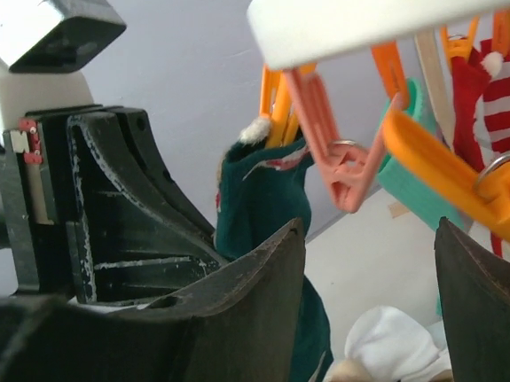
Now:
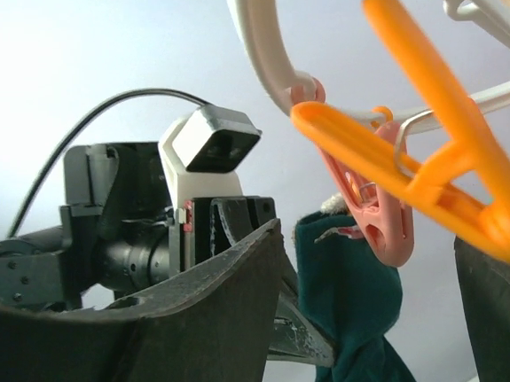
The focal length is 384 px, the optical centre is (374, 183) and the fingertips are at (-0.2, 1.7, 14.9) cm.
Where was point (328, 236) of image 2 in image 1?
[255, 170]
